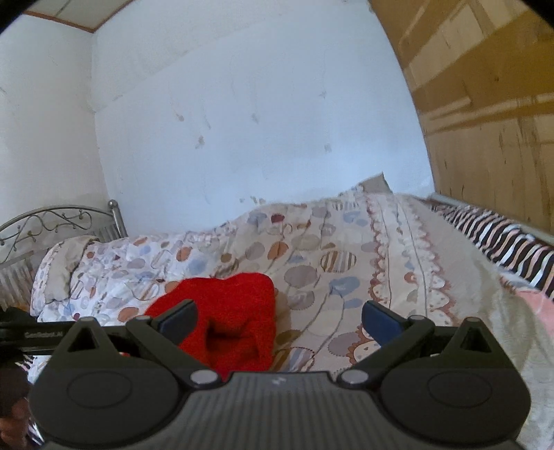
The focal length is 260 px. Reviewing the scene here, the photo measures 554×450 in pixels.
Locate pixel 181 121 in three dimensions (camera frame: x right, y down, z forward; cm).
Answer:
(-68.4, -82.8, 155.0)

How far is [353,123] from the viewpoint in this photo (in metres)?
1.374

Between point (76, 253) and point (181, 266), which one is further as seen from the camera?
point (76, 253)

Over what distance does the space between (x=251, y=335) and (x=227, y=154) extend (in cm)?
146.6

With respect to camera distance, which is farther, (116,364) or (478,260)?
(478,260)

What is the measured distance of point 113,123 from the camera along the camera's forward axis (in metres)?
1.639

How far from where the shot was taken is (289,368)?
0.296m

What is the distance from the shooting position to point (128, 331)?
7.4 centimetres

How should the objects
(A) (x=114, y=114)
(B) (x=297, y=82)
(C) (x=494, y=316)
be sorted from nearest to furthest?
(C) (x=494, y=316) → (B) (x=297, y=82) → (A) (x=114, y=114)

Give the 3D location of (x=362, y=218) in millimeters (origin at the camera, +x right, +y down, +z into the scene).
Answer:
(217, -58, 663)

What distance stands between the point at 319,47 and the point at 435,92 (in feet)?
2.568

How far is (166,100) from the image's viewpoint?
1.525 meters

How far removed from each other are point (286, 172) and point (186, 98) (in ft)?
2.947

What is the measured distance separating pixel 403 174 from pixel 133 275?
1.479m

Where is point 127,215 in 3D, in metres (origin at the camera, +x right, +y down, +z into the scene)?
(-1.248, -0.204, 1.830)

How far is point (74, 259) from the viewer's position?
0.847m

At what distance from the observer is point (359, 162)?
1.430m

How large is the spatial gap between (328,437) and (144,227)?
82.42 inches

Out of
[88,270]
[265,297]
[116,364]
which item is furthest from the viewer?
[88,270]

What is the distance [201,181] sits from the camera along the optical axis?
1639 mm

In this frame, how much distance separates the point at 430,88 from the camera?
3.167 feet

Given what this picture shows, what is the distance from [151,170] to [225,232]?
51.23 inches
